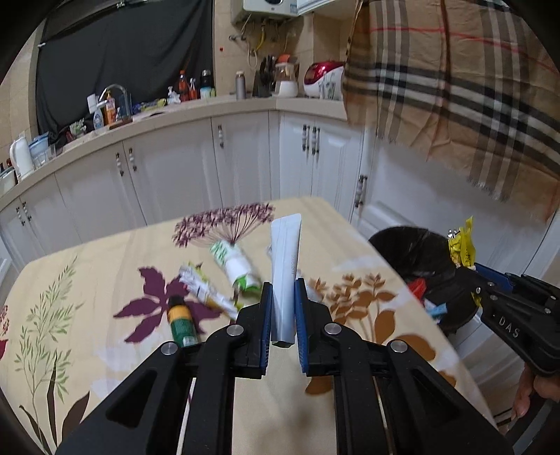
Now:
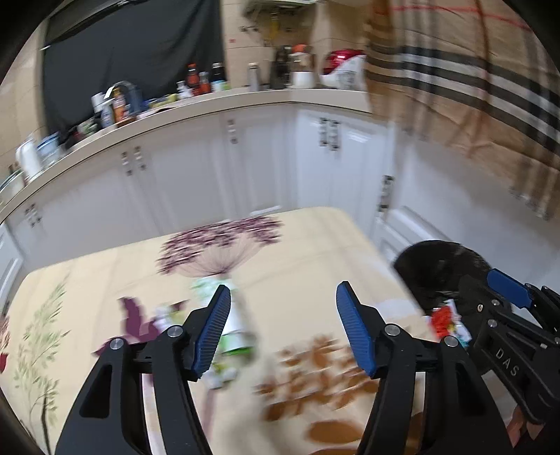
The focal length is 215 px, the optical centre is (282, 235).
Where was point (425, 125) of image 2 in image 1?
[394, 130]
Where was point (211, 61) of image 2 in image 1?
[200, 68]
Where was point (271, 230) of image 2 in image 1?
[266, 212]
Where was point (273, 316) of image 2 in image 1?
hidden
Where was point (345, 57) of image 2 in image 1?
[326, 68]
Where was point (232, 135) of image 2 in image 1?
[221, 140]
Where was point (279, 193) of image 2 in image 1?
[261, 195]
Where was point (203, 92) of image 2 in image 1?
[191, 98]
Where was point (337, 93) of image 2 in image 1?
[318, 102]
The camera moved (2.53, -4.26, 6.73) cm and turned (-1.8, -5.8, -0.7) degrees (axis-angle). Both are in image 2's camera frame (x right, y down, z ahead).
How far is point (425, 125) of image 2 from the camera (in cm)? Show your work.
Same point in image 1: (394, 130)
Lens distortion: too large to triangulate
Depth by eye: about 32.2 cm
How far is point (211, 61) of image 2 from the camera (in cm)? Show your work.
Same point in image 1: (200, 68)
Lens distortion: too large to triangulate
Depth by eye: about 103.9 cm
